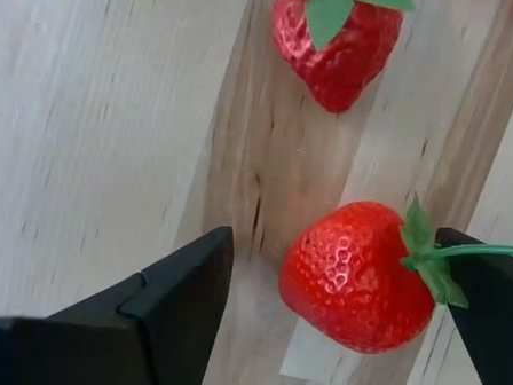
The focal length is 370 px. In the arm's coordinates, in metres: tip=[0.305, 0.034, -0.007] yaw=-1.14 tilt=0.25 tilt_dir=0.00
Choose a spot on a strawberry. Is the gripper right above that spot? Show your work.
Strawberry: at (354, 275)
Spot straight below the gripper: (343, 247)
Gap right in the image ≈ -0.002 m
Gap up in the image ≈ 0.000 m
Image right, in the arm's axes = (cos(yaw), sin(yaw)) = (cos(-1.14), sin(-1.14)) = (0.418, -0.909)
Image up, in the arm's axes = (-sin(yaw), cos(yaw)) = (0.909, 0.418)
Move = gap right * image right + gap up * image up = -0.002 * (0.418, -0.909) + 0.000 * (0.909, 0.418) = (-0.001, 0.002) m
New position = tip + move = (0.305, 0.034) + (-0.001, 0.002) = (0.304, 0.036) m
Distance to move = sqrt((-0.001)^2 + 0.002^2) = 0.002 m
Lined up (within 0.02 m)? 0.002 < 0.02, so yes
